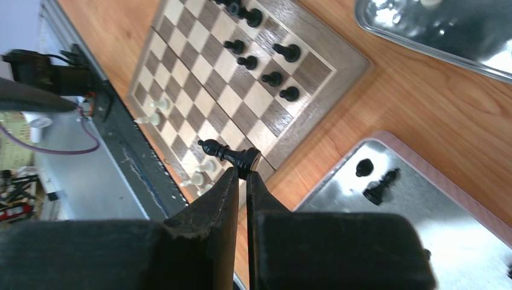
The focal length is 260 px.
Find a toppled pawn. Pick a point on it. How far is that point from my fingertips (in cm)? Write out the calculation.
Where the fingertips would meet: at (243, 175), depth ≈ 14.9 cm
Toppled pawn: at (235, 45), depth ≈ 28.8 cm
Ahead = object depth - fingertip depth = 28.8 - 14.9 = 13.9 cm
Right of the fingertips ≈ -1.4 cm
Down from the fingertips ≈ -12.7 cm
Distance = √(ahead² + right² + down²) = √(13.9² + (-1.4)² + (-12.7)²) = 18.9 cm
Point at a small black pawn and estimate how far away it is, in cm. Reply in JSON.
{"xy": [290, 51], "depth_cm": 24.5}
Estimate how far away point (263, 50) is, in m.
0.278
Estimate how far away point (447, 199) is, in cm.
21.9
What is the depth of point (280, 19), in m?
0.261
